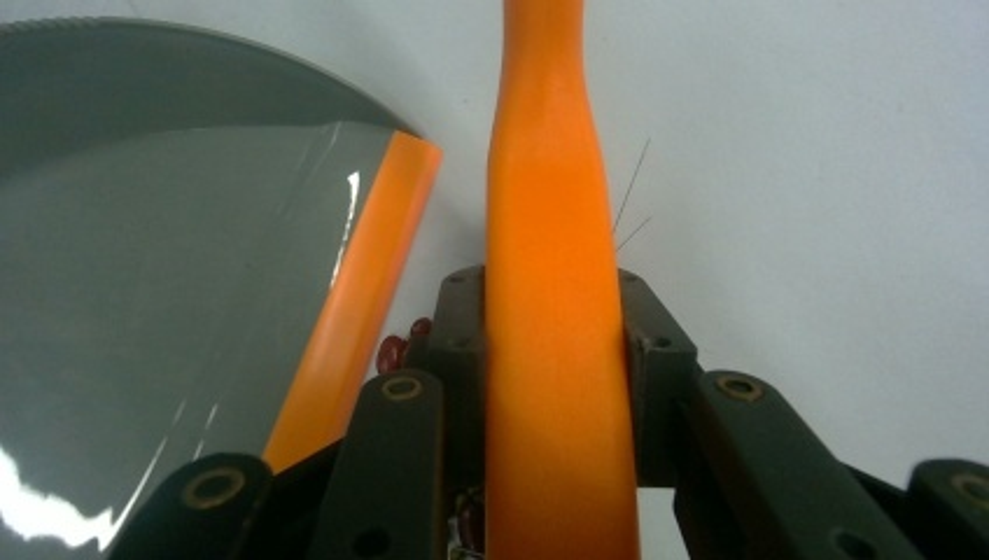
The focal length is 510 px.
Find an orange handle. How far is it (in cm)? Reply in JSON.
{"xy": [560, 467], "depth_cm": 7.4}
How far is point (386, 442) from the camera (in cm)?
6.0
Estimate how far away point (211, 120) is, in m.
0.16
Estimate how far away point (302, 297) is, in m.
0.15
